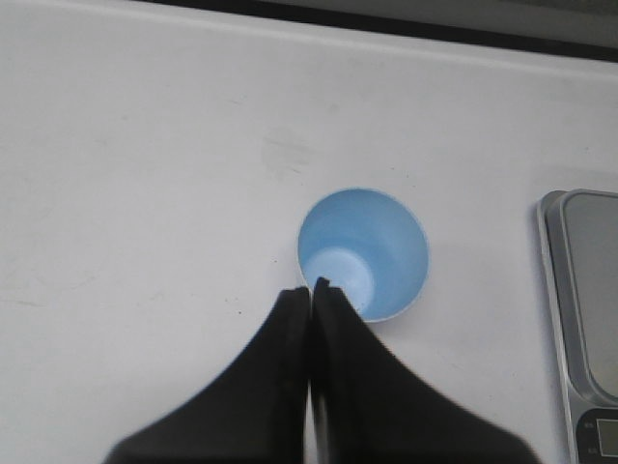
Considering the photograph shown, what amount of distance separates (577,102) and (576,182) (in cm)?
8.3

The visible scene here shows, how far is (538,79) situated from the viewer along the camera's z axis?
42.9 cm

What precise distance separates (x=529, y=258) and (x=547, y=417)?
109 millimetres

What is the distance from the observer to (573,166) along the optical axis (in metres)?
0.396

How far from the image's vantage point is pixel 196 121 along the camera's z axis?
0.363m

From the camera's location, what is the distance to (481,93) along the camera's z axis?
414 mm

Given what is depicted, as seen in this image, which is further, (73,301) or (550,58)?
(550,58)

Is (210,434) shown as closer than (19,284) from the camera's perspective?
Yes

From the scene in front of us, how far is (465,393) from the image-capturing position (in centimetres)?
31.4

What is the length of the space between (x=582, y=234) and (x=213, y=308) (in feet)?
0.842

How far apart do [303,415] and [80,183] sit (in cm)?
29.2

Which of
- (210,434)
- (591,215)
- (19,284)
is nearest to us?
(210,434)

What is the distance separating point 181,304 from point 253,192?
93 millimetres

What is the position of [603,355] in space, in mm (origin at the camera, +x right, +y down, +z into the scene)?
(185, 91, 300)

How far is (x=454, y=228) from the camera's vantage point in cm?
36.0

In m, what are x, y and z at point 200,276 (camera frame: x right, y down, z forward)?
(-0.074, 0.045, 0.319)

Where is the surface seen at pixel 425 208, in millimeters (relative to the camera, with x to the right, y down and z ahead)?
(89, -2, 363)

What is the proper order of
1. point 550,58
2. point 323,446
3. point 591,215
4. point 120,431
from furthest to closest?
1. point 550,58
2. point 591,215
3. point 120,431
4. point 323,446

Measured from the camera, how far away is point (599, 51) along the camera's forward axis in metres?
0.447

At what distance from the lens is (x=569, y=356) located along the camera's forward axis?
309 millimetres

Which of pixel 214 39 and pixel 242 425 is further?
pixel 214 39

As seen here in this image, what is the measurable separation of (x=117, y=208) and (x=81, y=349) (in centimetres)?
9.4

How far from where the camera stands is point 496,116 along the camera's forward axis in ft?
1.332
